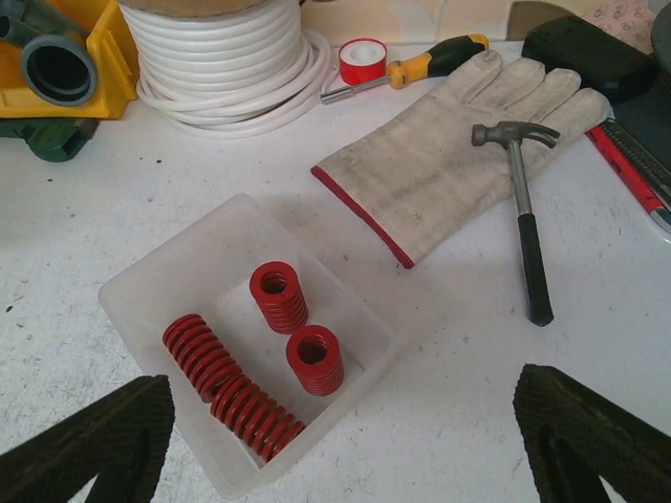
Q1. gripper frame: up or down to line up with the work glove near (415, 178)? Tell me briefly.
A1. Go down.

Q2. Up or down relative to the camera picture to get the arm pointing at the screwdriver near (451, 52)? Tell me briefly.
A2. In the picture, up.

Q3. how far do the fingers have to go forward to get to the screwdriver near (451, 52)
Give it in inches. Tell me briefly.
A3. Around 15.1 inches forward.

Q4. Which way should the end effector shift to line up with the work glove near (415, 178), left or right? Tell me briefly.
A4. I'm going with right.

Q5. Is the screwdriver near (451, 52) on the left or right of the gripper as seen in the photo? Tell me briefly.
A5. Right, judging by the image.

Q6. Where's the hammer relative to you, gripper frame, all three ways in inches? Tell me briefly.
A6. 5.4 inches to the right, 0.3 inches up and 10.5 inches forward.

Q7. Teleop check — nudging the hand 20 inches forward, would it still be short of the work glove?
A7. nope

